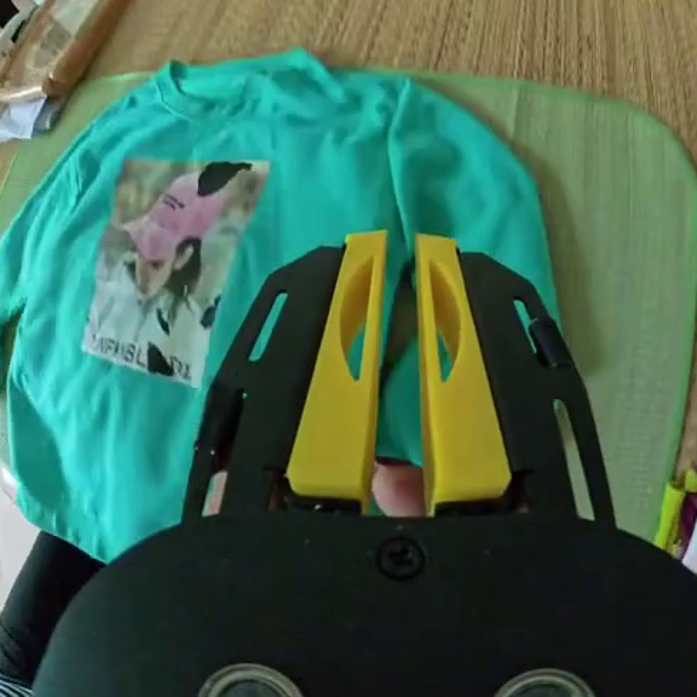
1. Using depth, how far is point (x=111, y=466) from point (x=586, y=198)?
67.0 cm.
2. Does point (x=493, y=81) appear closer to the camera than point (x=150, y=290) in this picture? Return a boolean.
True
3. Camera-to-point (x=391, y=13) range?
42.6 cm.
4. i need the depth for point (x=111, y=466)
49.4 cm.
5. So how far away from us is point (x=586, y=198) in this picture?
35.2 cm.
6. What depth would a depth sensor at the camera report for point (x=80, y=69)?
59.5 cm.
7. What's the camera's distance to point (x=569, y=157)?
35.7 cm.
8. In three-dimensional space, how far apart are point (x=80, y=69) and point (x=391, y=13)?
66.0 cm.
